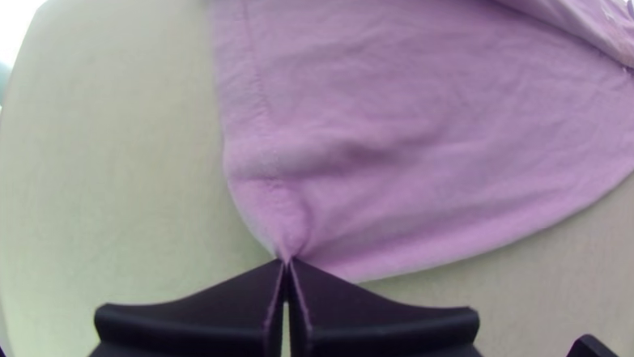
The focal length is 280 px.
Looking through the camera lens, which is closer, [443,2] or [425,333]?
[425,333]

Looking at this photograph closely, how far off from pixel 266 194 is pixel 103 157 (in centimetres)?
11.0

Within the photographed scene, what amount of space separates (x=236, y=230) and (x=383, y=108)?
9.2 cm

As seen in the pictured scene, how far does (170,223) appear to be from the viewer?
5.02 inches

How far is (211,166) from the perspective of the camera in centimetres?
13.2

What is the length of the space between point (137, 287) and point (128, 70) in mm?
139

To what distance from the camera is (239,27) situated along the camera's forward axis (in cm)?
14.5

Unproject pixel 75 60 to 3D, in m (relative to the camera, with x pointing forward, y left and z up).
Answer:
(0.151, 0.195, 0.104)

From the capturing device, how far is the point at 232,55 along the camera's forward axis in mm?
142

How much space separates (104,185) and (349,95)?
0.492ft

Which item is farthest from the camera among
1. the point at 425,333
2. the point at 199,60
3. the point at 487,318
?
the point at 199,60

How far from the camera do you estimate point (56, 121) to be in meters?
0.142

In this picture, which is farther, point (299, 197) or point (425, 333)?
point (299, 197)

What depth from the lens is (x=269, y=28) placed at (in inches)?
5.63

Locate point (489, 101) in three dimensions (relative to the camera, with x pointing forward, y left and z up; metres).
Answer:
(0.133, -0.099, 0.044)

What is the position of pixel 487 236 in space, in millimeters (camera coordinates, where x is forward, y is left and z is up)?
(122, -88, -28)

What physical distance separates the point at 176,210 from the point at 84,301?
0.100 metres

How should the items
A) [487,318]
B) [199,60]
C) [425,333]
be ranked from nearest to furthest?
[425,333] < [487,318] < [199,60]

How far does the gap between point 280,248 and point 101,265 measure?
0.374ft

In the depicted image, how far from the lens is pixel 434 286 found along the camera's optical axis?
0.394 feet

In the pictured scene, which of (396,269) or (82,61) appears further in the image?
(82,61)

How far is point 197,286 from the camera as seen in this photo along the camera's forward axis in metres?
0.122

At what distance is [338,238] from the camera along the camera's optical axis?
0.397ft
